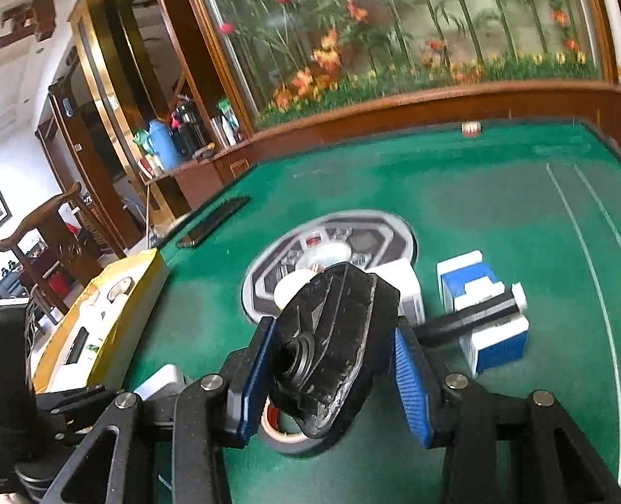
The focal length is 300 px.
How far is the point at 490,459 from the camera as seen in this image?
0.144 ft

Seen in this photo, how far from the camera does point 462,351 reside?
177 millimetres

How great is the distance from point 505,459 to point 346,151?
2.021 ft

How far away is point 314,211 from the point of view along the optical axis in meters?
0.44

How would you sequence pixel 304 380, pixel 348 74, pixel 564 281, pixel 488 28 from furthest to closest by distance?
1. pixel 348 74
2. pixel 488 28
3. pixel 564 281
4. pixel 304 380

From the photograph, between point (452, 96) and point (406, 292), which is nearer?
point (406, 292)

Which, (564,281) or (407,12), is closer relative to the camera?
(564,281)

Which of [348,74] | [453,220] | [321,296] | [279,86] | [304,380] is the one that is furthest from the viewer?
[279,86]

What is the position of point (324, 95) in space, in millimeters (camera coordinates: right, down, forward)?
(58, -745, 1299)

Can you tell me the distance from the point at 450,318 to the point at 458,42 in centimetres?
129.2

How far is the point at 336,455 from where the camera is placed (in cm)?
15.2

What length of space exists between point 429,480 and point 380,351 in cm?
9.6

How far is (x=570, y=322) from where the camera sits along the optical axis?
148mm

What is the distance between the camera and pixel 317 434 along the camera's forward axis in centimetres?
8.8

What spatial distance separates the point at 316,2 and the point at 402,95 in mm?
597

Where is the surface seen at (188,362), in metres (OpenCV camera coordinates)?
(-0.122, 0.110, 0.267)

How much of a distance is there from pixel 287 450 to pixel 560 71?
1.43m

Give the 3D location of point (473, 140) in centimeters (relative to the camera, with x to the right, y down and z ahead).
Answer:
(29.1, -20.2, 45.7)

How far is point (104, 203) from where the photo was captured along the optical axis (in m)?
3.10

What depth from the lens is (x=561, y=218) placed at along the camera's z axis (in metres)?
0.23

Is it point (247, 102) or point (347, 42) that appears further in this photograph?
point (247, 102)

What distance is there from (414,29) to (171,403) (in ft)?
4.58

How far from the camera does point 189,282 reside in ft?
1.31
